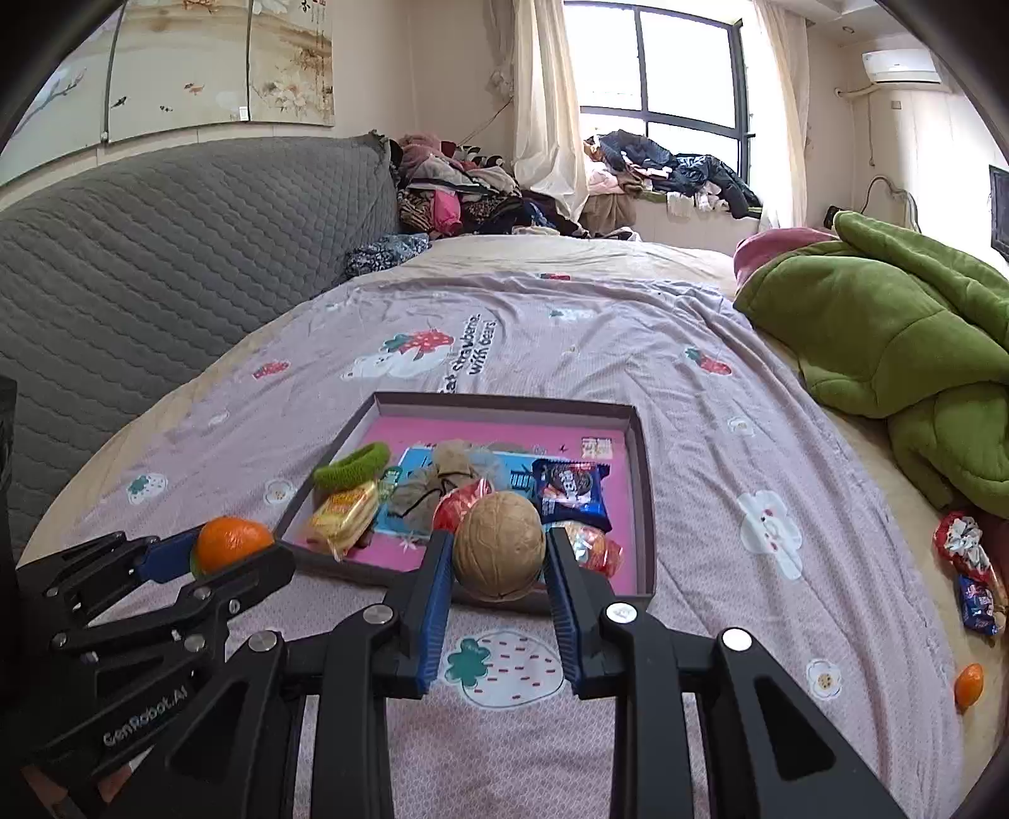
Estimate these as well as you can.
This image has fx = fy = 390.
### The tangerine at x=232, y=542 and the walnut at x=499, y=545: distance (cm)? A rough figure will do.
11cm

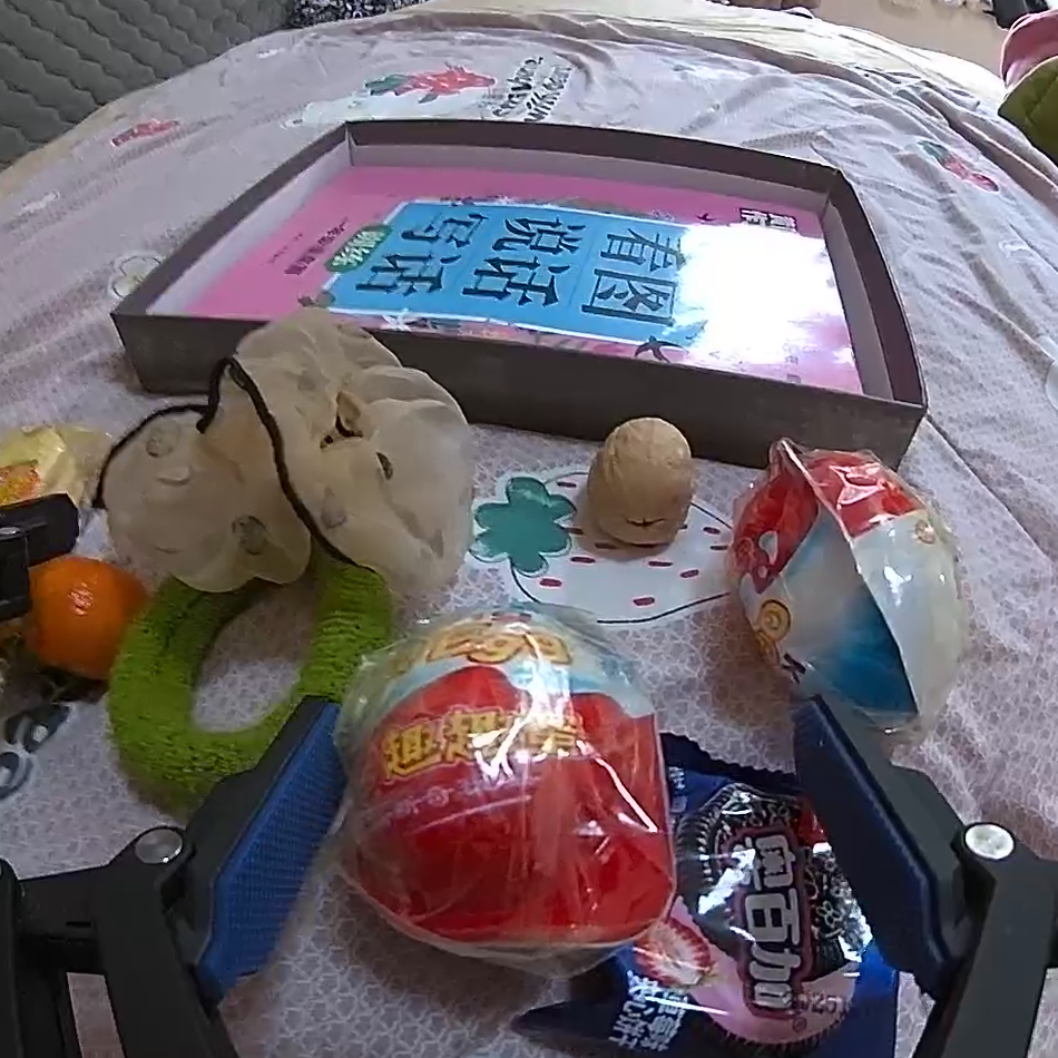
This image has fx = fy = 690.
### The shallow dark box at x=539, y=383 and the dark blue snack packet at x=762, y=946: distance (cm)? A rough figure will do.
16cm

